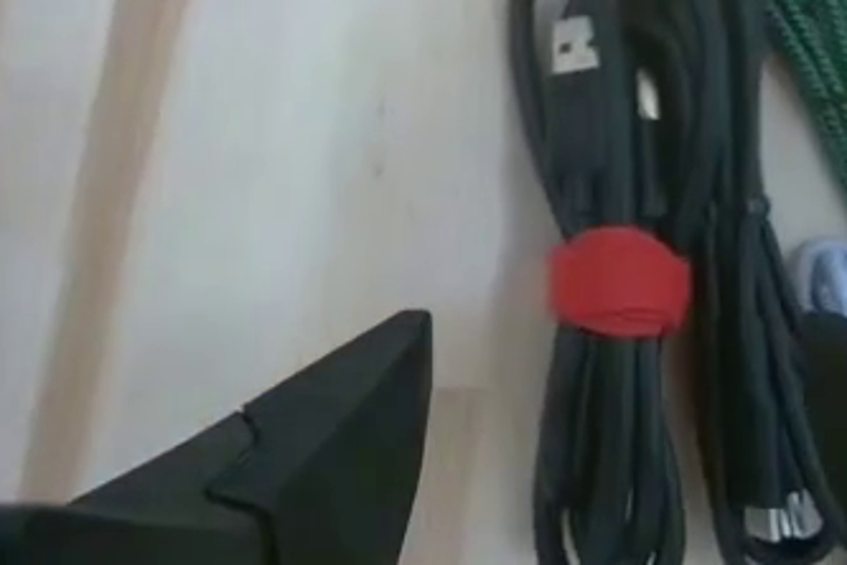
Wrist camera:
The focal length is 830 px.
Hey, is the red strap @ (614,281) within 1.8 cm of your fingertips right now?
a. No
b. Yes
a

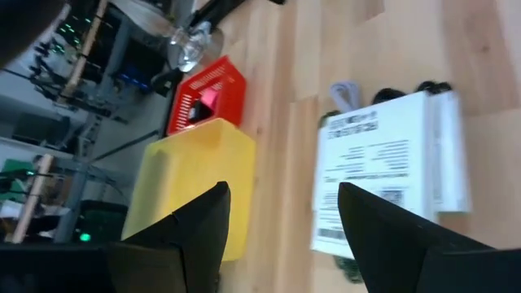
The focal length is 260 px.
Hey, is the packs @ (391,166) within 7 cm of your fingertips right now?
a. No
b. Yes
a

